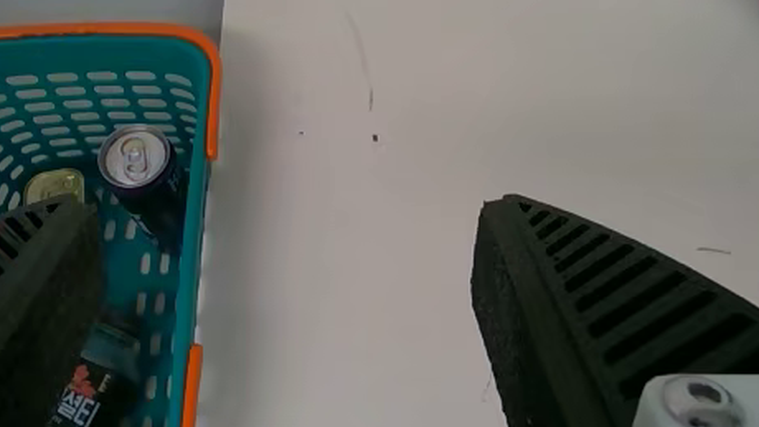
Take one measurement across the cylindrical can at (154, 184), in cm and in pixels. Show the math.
Real size ≈ 5.2 cm
Edge pixels: (126, 207), (179, 165)
Size in pixels = √((179 − 126)² + (207 − 165)²) = 68 px
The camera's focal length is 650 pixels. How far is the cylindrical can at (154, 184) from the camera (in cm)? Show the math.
Depth = focal length × real size ÷ size in pixels = 650 × 5.2 ÷ 68 = 49.7 cm
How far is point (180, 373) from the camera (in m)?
0.362
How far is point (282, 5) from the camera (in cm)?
56.9
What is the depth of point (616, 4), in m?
0.563
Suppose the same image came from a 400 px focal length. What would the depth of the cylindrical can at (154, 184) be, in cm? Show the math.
Depth = focal length × real size ÷ size in pixels = 400 × 5.2 ÷ 68 = 30.6 cm
